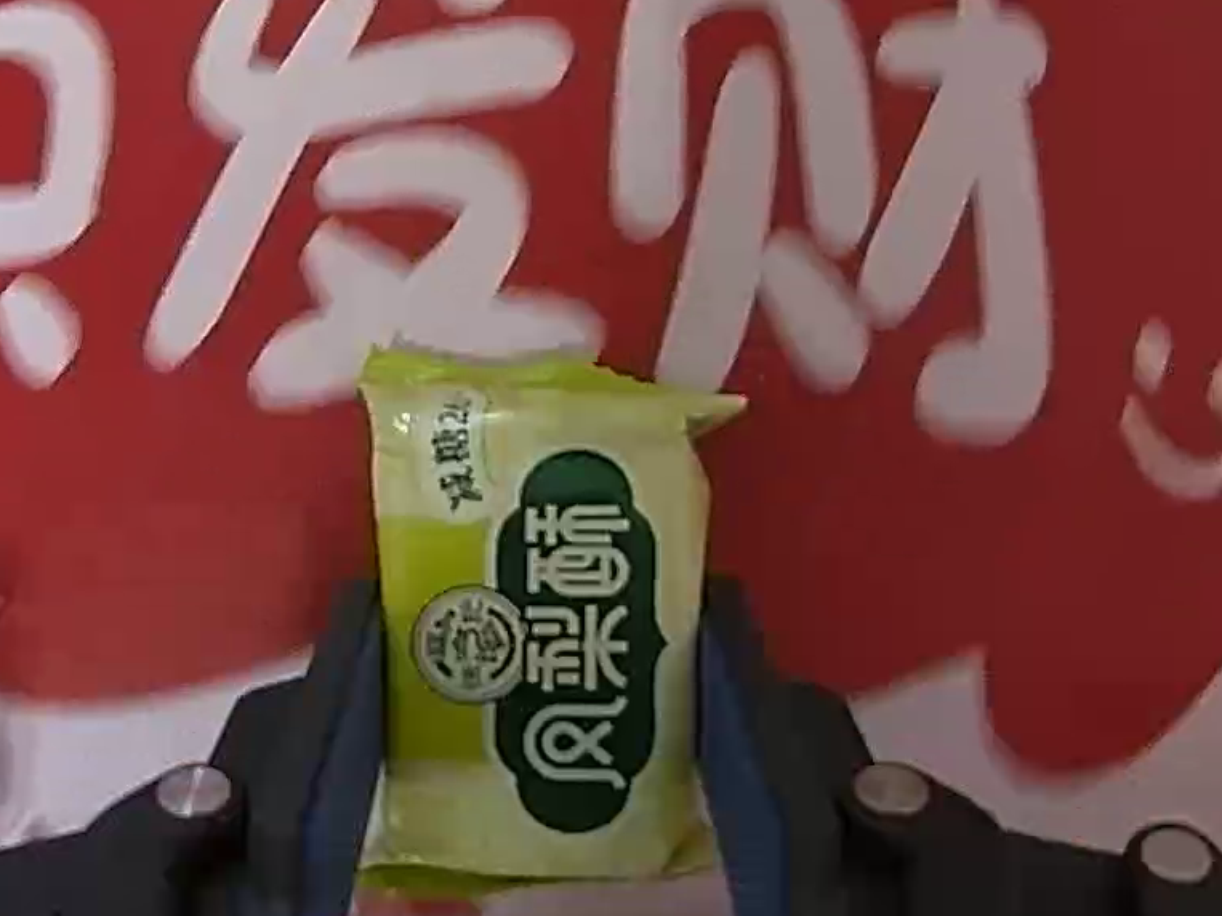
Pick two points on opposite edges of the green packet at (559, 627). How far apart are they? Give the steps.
Physical size ~ 3.3 cm
Edge pixels: (386, 616), (694, 636)
Size in the image = sqrt((694 - 386)**2 + (636 - 616)**2) = 309 px
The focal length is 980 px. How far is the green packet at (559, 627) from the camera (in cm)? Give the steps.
Distance = focal length * physical size / size in the image = 980 * 3.3 / 309 = 10.5 cm
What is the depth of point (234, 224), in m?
0.130
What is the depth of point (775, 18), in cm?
13.3
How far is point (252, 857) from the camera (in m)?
0.071
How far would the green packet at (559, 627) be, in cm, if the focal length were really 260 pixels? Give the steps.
Distance = focal length * physical size / size in the image = 260 * 3.3 / 309 = 2.8 cm
